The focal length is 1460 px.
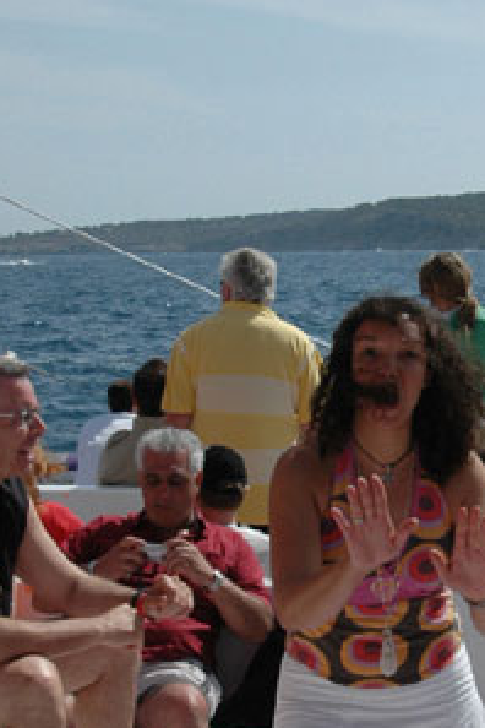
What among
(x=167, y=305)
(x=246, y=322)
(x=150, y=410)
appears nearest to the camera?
(x=246, y=322)

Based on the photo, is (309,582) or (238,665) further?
(238,665)

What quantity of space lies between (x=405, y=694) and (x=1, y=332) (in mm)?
36102

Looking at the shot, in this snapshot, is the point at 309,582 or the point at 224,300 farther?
the point at 224,300

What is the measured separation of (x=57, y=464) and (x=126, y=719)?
16.2 feet

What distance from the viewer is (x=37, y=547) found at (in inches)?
125

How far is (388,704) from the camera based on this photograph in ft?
8.29

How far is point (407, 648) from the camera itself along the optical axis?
2552 millimetres

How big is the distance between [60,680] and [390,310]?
3.10 feet

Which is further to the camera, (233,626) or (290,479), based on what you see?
(233,626)

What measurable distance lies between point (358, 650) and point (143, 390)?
361 centimetres

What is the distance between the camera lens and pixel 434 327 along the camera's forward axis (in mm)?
2661

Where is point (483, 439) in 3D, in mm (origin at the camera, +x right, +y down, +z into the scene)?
(451, 141, 2711)

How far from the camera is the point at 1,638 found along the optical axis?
2680 mm

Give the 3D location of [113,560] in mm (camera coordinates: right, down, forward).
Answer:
(-301, 460, 3440)

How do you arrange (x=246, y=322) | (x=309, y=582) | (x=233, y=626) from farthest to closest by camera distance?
(x=246, y=322)
(x=233, y=626)
(x=309, y=582)

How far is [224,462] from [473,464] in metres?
1.55

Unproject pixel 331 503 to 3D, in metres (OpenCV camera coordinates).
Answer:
(0.16, 0.25, 2.59)

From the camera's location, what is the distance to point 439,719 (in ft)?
8.35

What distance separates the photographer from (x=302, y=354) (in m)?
4.90

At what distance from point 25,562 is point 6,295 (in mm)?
59732

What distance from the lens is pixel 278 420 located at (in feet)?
16.0

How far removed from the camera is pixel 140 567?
355 centimetres
